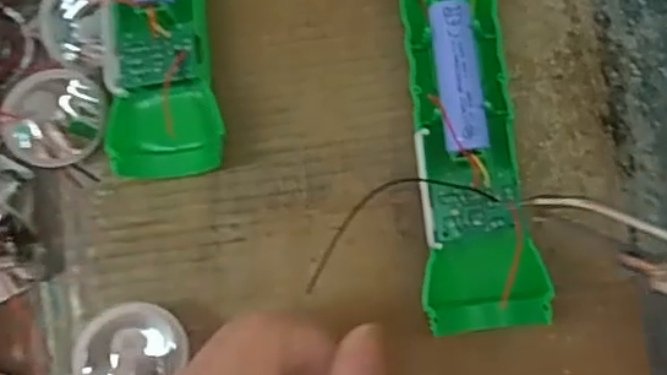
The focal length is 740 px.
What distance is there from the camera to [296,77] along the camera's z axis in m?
0.346

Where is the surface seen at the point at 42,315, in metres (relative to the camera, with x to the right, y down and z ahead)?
(-0.130, 0.057, 0.351)

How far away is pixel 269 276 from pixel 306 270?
17 millimetres

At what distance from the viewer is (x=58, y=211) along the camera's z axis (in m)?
0.355

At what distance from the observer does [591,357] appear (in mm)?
316

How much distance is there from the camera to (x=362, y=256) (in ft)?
1.101

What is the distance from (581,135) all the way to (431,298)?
98 millimetres

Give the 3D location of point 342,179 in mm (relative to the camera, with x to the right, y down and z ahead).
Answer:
(4, -4, 336)

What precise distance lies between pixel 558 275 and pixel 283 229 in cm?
12.4

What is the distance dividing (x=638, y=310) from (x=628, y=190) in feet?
0.169

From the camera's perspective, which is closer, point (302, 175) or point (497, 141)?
point (497, 141)

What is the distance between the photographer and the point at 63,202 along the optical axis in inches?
13.99

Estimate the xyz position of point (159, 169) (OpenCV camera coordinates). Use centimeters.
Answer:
(-7.5, -0.8, 33.2)

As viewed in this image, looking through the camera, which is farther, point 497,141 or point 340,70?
point 340,70

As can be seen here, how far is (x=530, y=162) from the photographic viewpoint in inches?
12.62

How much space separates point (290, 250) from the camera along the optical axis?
0.339 m

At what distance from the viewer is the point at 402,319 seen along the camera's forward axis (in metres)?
0.334

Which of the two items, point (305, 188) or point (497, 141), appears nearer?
point (497, 141)

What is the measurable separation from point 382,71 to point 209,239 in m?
0.109

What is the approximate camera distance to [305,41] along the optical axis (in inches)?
13.60
